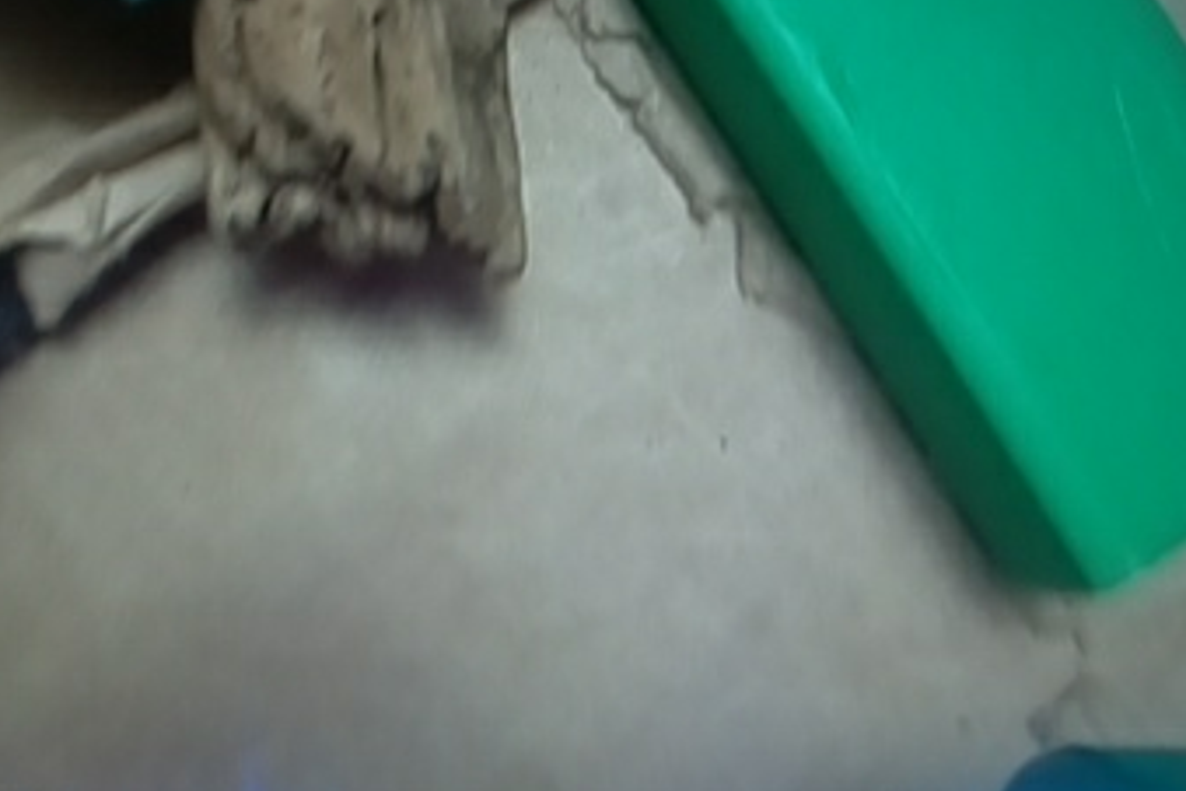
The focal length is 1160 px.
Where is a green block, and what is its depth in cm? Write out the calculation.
Pixel: (967, 113)
Edge pixels: (815, 275), (1181, 41)
Size in the image = sqrt((1181 - 815)^2 + (275 - 41)^2) = 434 px
Real size ≈ 3.1 cm
Distance from the camera = focal length * real size / size in the image = 1160 * 3.1 / 434 = 8.3 cm
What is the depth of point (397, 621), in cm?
9.5
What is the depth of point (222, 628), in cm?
9.5
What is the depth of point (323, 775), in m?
0.095
